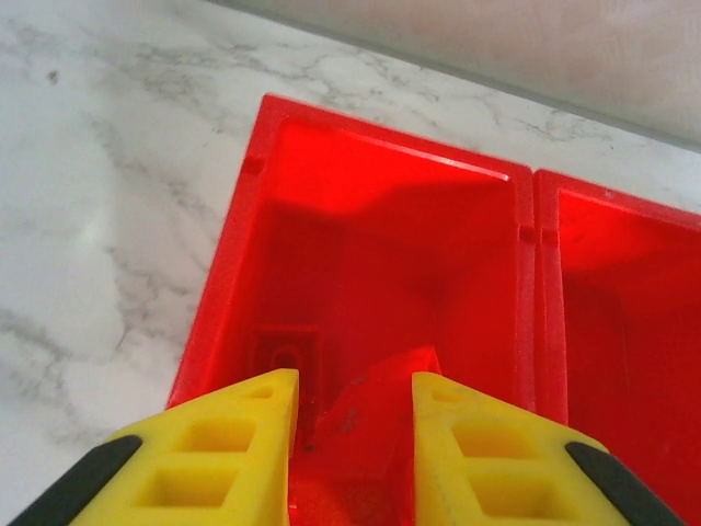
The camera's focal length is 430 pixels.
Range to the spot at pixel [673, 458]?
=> 212 mm
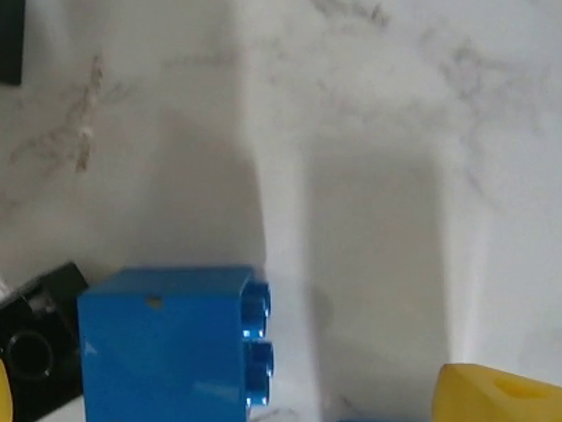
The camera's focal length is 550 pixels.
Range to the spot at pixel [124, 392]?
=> 125 mm
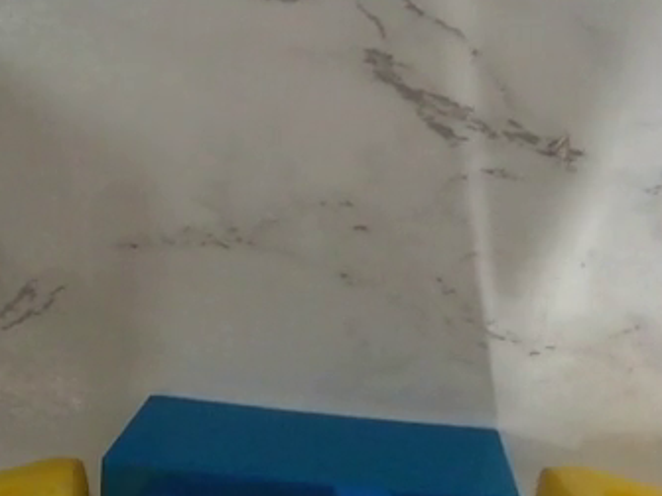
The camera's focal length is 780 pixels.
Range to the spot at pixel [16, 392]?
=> 109 mm
